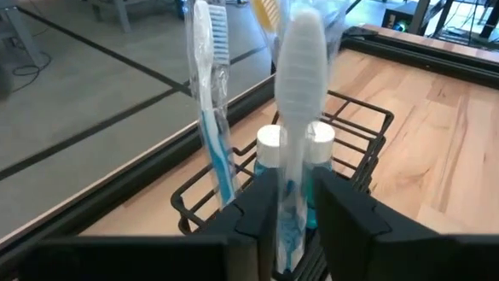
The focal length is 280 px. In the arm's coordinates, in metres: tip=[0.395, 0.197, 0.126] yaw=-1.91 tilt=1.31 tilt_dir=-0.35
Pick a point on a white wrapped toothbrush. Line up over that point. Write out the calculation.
White wrapped toothbrush: pixel (300, 59)
Going straight down, the gripper lands at: (297, 178)
Gap right in the picture: about -0.003 m
Gap up in the picture: about 0.004 m
Picture right, in the arm's axes = (cos(yaw), sin(yaw)) = (cos(-1.91), sin(-1.91)) = (-0.333, -0.943)
Picture up, in the arm's axes = (-sin(yaw), cos(yaw)) = (0.943, -0.333)
Move = gap right * picture right + gap up * picture up = -0.003 * (-0.333, -0.943) + 0.004 * (0.943, -0.333) = (0.005, 0.001) m
Goal = tip + move = (0.395, 0.197) + (0.005, 0.001) = (0.400, 0.198) m
Distance to move = sqrt(0.005^2 + 0.001^2) = 0.005 m
Lined up to begin with (within 0.02 m)? 0.005 < 0.02, so yes
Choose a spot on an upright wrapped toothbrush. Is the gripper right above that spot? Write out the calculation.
Upright wrapped toothbrush: pixel (211, 76)
Going straight down, the gripper lands at: (297, 178)
Gap right in the picture: about -0.041 m
Gap up in the picture: about 0.052 m
Picture right, in the arm's axes = (cos(yaw), sin(yaw)) = (cos(-1.91), sin(-1.91)) = (-0.333, -0.943)
Picture up, in the arm's axes = (-sin(yaw), cos(yaw)) = (0.943, -0.333)
Move = gap right * picture right + gap up * picture up = -0.041 * (-0.333, -0.943) + 0.052 * (0.943, -0.333) = (0.063, 0.021) m
Goal = tip + move = (0.395, 0.197) + (0.063, 0.021) = (0.458, 0.218) m
Distance to move = sqrt(0.063^2 + 0.021^2) = 0.066 m
Lined up (within 0.02 m)? 0.066 >= 0.02, so no
